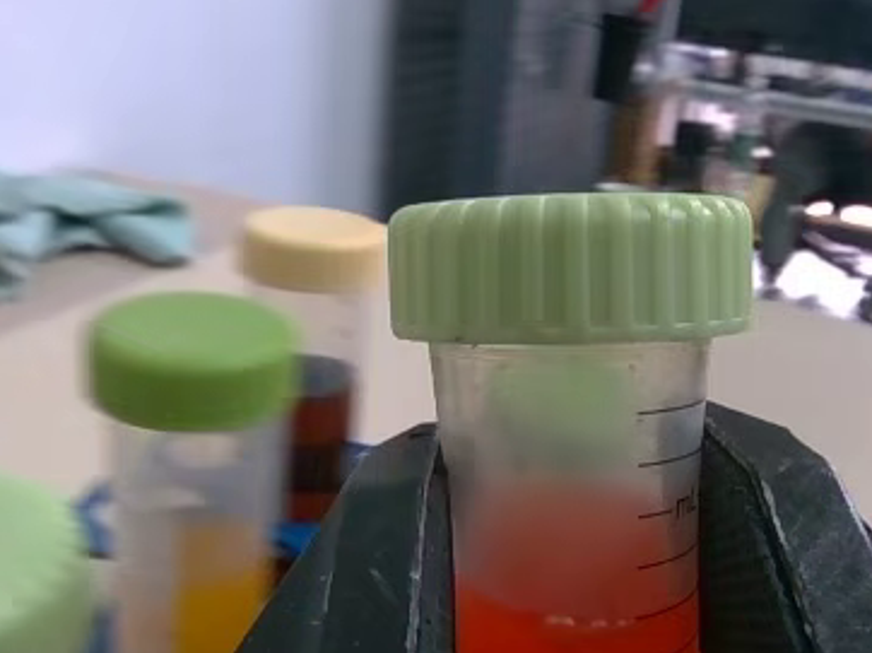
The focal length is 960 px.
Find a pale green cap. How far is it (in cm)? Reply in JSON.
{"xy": [535, 268], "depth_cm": 7.8}
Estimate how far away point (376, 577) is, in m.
0.070
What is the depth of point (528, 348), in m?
0.081
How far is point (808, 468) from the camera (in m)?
0.080
